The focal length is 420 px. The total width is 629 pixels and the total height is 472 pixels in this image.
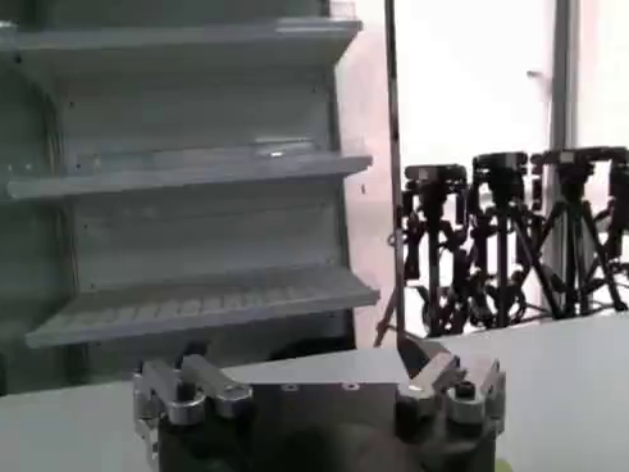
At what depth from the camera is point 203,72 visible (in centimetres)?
132.4

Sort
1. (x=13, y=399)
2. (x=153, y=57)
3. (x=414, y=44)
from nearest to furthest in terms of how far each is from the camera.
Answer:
(x=13, y=399)
(x=153, y=57)
(x=414, y=44)

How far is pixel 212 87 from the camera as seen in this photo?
137.5 centimetres

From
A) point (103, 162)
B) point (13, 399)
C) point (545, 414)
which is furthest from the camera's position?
point (103, 162)

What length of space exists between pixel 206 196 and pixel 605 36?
1.837m

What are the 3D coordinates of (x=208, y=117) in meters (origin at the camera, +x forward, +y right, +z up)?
(1.381, -0.353, 0.392)

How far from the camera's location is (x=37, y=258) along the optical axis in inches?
43.52

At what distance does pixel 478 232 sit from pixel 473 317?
0.983ft

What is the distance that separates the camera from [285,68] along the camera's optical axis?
4.538 feet

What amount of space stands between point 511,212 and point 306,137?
2.362 ft

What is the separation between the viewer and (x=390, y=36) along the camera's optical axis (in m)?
1.007

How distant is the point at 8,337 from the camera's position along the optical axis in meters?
0.915

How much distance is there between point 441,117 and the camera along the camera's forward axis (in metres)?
1.775

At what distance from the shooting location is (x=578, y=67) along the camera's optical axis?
1856mm

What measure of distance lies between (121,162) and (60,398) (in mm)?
938

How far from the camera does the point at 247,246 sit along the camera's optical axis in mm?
1426

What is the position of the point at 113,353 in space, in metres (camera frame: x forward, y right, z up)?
(1.327, -0.656, -0.382)

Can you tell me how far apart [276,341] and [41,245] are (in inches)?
30.87

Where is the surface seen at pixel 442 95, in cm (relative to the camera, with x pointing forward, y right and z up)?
(176.8, 52.0, 57.3)

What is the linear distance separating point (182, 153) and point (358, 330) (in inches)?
34.49

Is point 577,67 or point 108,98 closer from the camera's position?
point 108,98

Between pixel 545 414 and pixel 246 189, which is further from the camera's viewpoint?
pixel 246 189

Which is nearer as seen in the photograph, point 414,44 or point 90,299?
point 90,299
